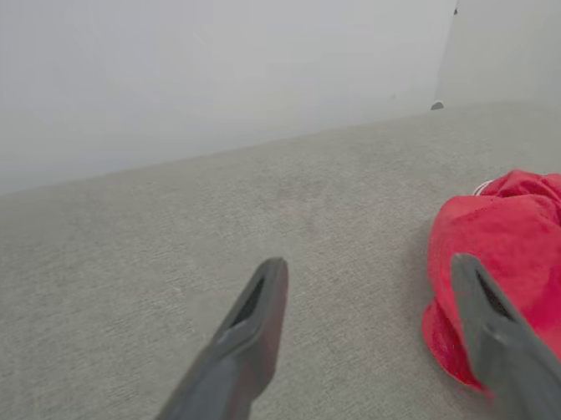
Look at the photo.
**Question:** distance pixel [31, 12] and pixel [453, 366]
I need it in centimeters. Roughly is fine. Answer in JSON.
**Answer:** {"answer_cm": 49}

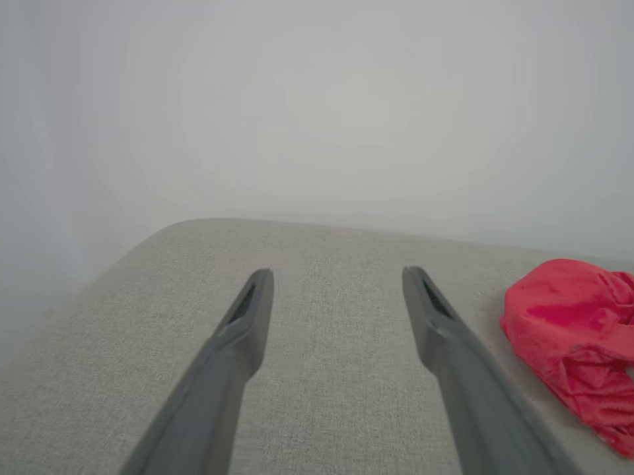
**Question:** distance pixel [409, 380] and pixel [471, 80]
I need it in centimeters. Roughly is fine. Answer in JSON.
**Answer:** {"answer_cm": 52}

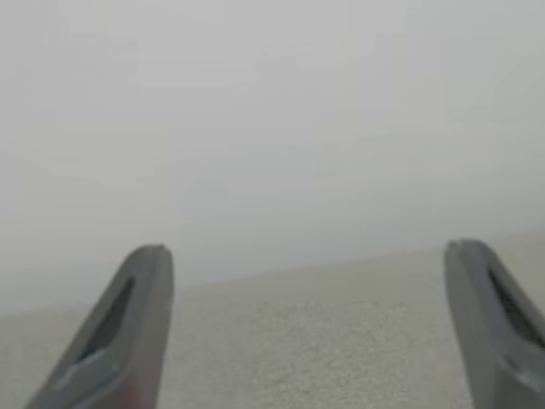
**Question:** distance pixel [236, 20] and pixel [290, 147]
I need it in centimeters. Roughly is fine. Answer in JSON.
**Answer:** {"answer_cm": 13}

